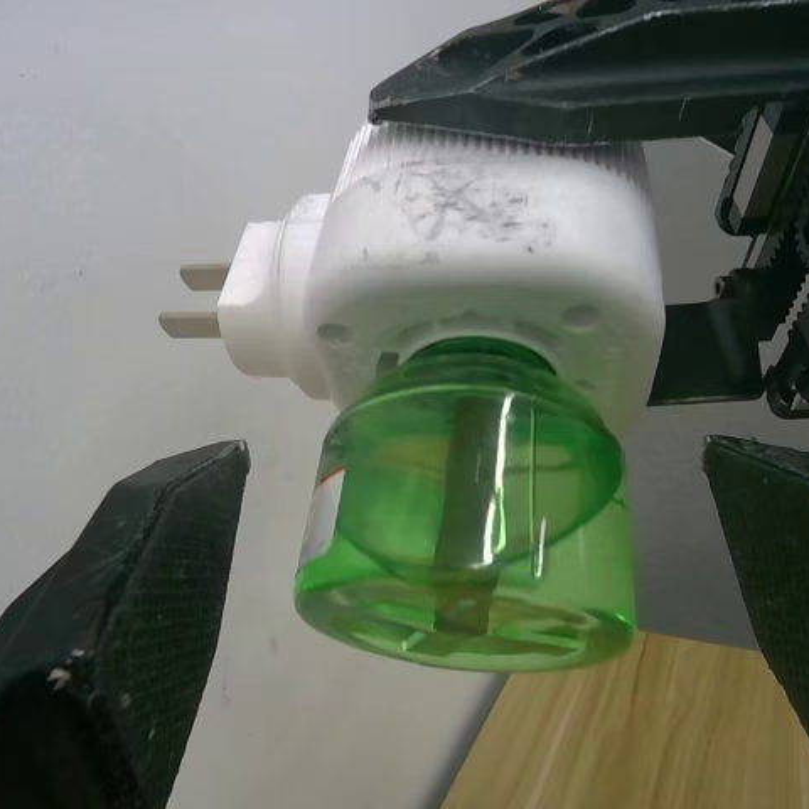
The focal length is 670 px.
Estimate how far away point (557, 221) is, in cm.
8.1
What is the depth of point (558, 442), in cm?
8.1
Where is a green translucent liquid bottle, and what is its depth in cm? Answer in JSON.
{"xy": [474, 572], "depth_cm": 7.6}
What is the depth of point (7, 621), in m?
0.062
